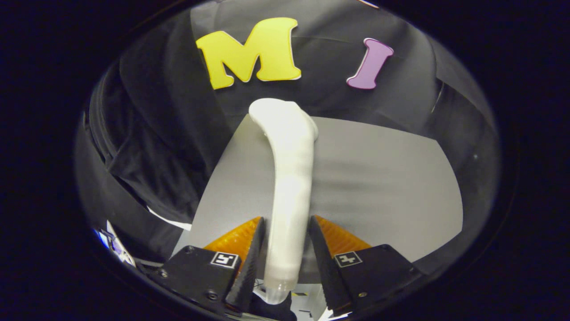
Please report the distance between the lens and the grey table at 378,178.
About 14.4 cm.
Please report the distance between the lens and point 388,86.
About 34.6 cm.
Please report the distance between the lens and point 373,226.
About 11.3 cm.
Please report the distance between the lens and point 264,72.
About 39.1 cm.
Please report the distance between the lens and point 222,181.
About 15.4 cm.
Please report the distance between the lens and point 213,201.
About 13.9 cm.
